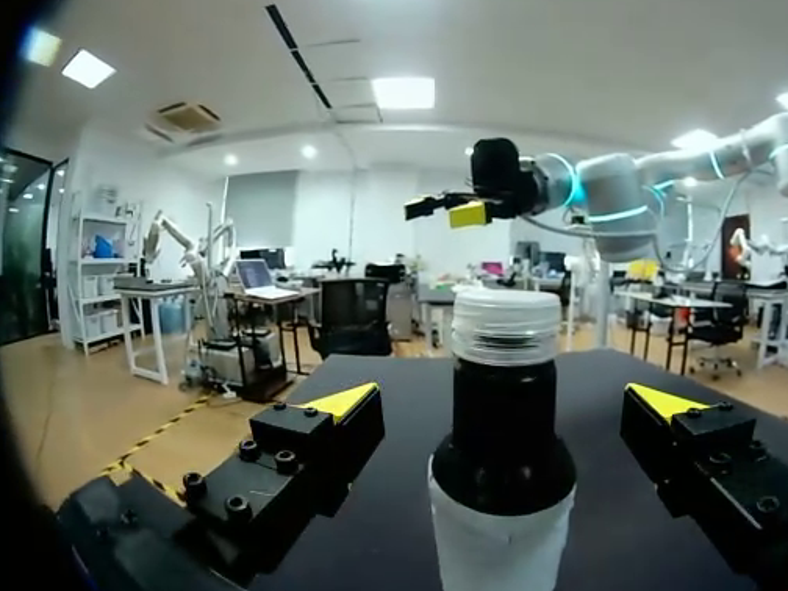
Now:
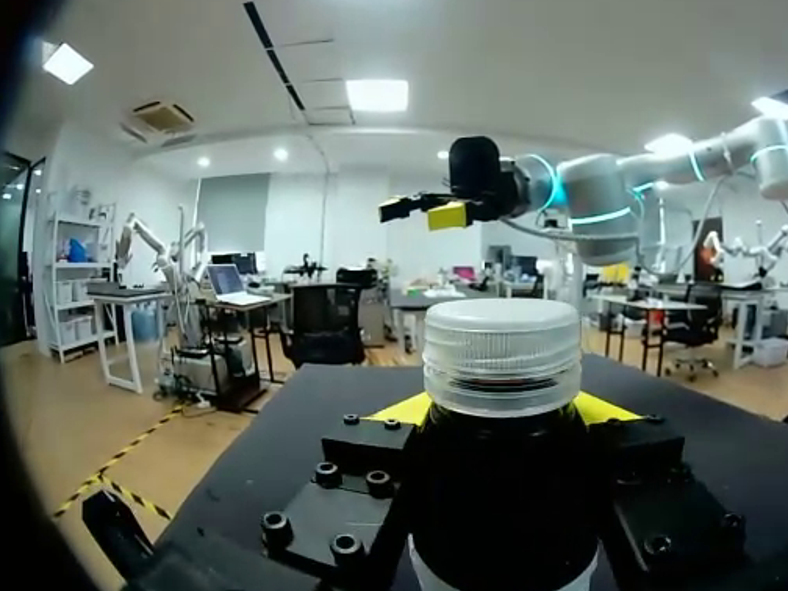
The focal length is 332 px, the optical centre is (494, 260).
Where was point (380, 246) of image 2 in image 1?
[408, 241]
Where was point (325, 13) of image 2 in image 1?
[349, 14]
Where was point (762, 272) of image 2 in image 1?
[787, 271]
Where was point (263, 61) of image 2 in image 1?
[288, 62]
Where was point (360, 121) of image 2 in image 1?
[387, 118]
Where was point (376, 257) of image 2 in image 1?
[404, 252]
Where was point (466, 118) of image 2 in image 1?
[494, 114]
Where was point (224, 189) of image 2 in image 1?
[251, 187]
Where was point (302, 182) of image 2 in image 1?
[330, 179]
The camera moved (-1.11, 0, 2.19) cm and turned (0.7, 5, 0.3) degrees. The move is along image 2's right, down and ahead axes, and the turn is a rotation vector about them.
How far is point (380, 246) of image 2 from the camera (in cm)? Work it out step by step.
Same point in image 1: (408, 241)
Lens distortion: small
Without the rotation = (408, 241) rotated by (-0.7, -5, -0.3) degrees = (376, 245)
Parallax in x = 376 - 380 = -4 px, too small to triangulate
Depth ≈ 345.4 cm
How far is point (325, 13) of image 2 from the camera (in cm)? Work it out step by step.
Same point in image 1: (349, 14)
Lens distortion: too large to triangulate
Depth ≈ 120.3 cm
